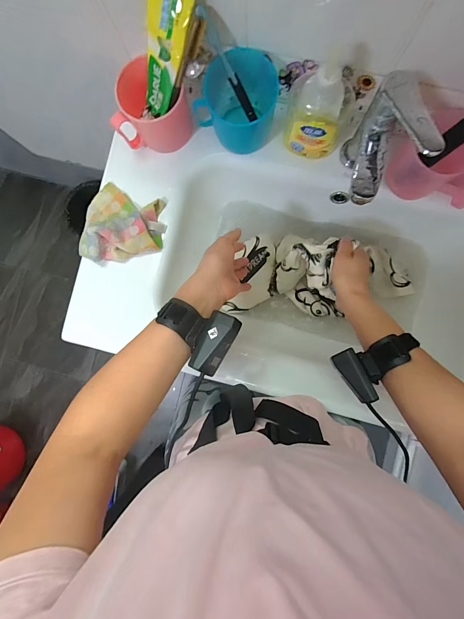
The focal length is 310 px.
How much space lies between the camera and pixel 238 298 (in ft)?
1.854

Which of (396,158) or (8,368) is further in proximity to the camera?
(8,368)

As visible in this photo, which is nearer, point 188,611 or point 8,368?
point 188,611

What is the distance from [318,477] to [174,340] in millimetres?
189

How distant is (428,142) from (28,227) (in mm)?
1507

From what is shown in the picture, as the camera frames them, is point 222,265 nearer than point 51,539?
No

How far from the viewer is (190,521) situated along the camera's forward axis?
191mm

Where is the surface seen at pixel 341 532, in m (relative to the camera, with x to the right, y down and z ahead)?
(0.065, 0.131, 0.185)

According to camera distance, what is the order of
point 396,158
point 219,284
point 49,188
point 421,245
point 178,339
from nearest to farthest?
point 178,339 → point 219,284 → point 396,158 → point 421,245 → point 49,188

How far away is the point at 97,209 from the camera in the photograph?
0.522 metres

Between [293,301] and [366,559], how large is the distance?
17.85 inches

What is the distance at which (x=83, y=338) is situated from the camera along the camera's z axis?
54.1 cm

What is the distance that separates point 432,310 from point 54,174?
4.860 feet

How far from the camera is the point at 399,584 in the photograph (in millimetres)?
159

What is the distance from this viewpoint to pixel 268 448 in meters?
0.287

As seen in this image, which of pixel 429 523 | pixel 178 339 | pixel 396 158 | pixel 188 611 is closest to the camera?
pixel 188 611

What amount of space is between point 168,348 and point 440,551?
261 millimetres

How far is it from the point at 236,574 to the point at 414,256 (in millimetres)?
576

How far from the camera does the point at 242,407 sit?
404 mm

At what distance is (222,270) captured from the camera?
390 mm

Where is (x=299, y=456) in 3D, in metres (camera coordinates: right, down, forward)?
(0.059, 0.128, 0.273)

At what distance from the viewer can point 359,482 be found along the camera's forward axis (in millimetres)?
231

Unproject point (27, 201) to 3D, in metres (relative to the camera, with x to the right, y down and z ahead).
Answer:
(-0.916, -0.485, 1.401)
